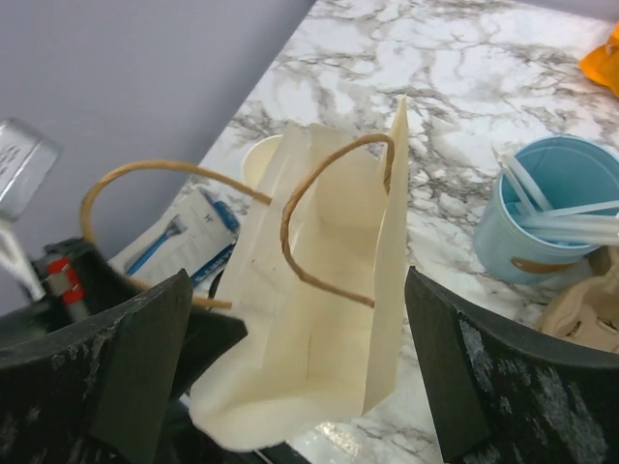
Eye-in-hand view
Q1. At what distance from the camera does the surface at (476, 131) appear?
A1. 52.4 cm from the camera.

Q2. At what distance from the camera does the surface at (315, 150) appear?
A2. 28.1 cm from the camera.

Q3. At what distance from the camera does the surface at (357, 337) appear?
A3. 47.1 cm from the camera.

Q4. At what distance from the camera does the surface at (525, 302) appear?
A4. 44.3 cm from the camera.

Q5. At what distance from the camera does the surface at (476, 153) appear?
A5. 51.5 cm from the camera.

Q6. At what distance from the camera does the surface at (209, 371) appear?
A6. 24.3 cm from the camera.

